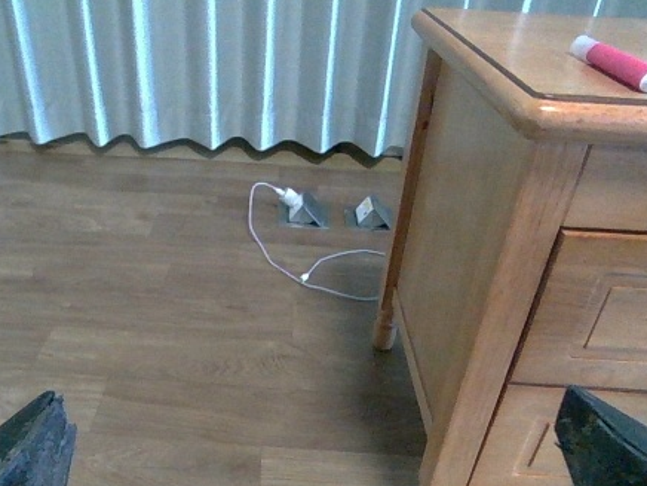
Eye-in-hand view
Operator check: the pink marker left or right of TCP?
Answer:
Right.
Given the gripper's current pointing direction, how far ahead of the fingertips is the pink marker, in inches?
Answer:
13.2 inches.
